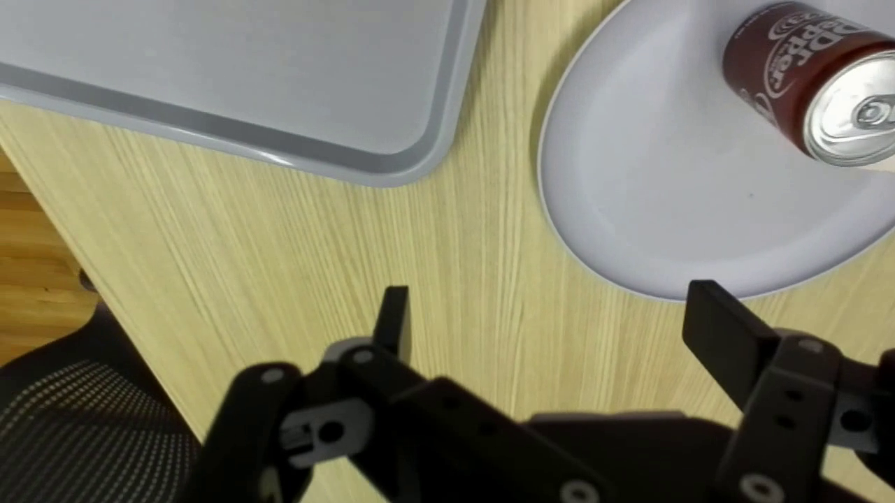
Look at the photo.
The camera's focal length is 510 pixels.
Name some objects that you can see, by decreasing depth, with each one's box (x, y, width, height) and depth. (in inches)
1. round gray plate: [538, 0, 357, 300], 14.4 in
2. gray plastic tray: [0, 0, 485, 187], 13.7 in
3. Dr Pepper soda can: [723, 1, 172, 165], 8.7 in

